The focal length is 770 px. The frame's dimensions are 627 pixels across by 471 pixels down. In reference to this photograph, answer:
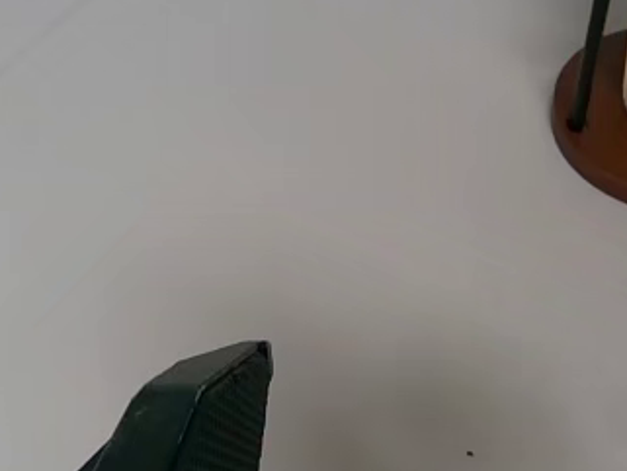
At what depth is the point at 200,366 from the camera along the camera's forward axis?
91mm

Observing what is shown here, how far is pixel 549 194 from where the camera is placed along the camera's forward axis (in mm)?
311

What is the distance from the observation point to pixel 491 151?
1.075 ft

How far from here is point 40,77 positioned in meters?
0.385

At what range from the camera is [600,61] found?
33.7 cm

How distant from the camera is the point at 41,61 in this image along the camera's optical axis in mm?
391

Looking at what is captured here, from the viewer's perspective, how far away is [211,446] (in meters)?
0.078

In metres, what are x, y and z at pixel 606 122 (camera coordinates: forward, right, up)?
(0.318, 0.123, 0.048)

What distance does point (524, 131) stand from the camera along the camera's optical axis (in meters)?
0.332

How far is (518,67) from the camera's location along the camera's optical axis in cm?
35.4
